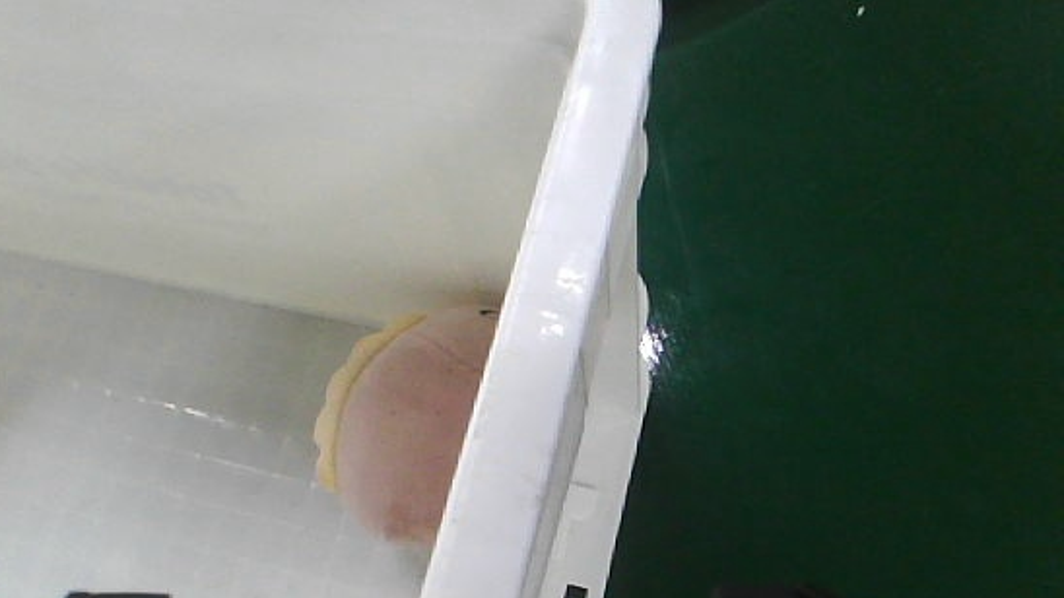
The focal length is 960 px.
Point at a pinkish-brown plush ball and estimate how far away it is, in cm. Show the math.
Position in the image: (397, 412)
Opposite edges: (364, 523), (422, 317)
Size in pixels = √((422 − 364)² + (523 − 317)²) = 214 px
True size ≈ 7.2 cm
Distance = focal length × true size / size in pixels = 960 × 7.2 / 214 = 32.3 cm
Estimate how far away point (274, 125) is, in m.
0.28
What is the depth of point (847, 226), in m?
0.40
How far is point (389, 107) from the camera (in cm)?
25.1
